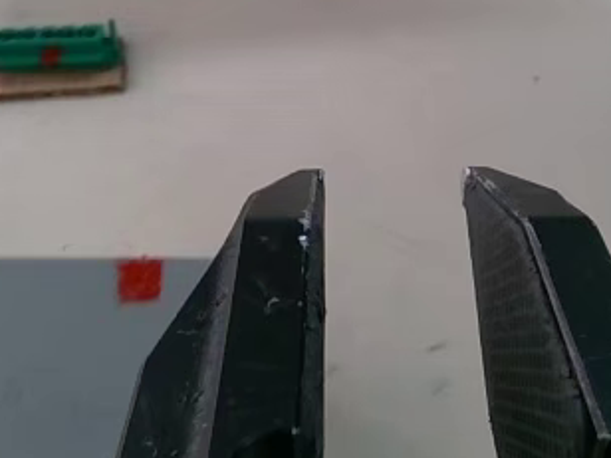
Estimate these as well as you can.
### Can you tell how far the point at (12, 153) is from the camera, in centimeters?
Roughly 25.1 centimeters from the viewpoint.

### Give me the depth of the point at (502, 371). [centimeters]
The point at (502, 371) sits about 8.2 centimeters away.

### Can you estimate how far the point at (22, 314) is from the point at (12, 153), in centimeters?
Around 10.8 centimeters, point to point.

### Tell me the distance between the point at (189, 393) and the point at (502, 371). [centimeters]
It's about 3.4 centimeters.

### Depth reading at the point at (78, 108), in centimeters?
Its depth is about 26.1 centimeters.

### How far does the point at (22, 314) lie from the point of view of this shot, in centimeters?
Looks like 15.8 centimeters.

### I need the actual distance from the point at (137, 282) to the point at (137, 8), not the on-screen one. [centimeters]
About 16.1 centimeters apart.

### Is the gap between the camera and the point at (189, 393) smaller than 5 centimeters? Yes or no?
No

